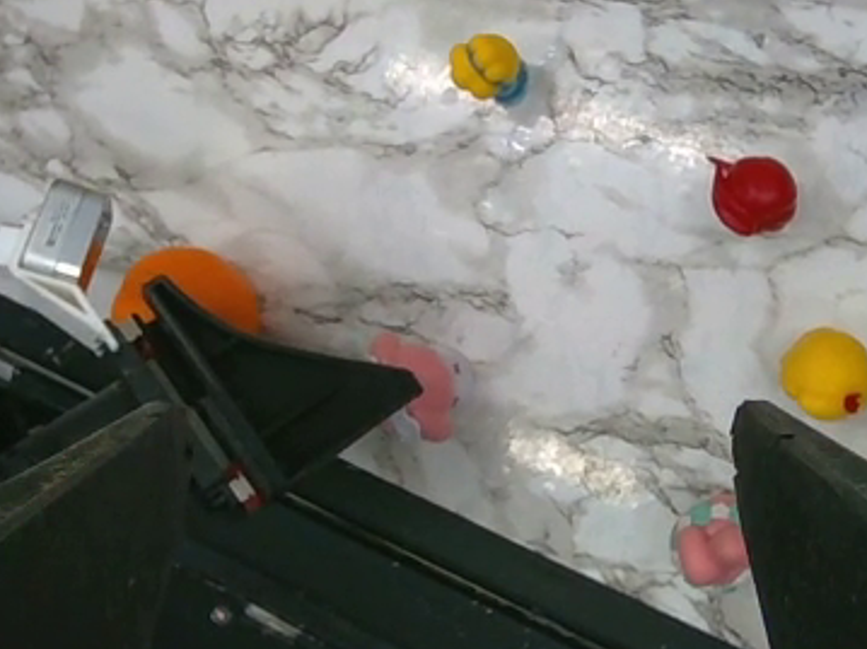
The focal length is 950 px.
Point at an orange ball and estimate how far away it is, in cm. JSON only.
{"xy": [201, 271], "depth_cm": 49.6}
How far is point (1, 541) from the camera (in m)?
0.092
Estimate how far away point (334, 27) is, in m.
0.523
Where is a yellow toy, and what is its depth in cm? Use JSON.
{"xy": [829, 367], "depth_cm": 38.9}
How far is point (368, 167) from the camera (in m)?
0.516
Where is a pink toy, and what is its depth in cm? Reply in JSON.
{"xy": [443, 372], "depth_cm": 49.9}
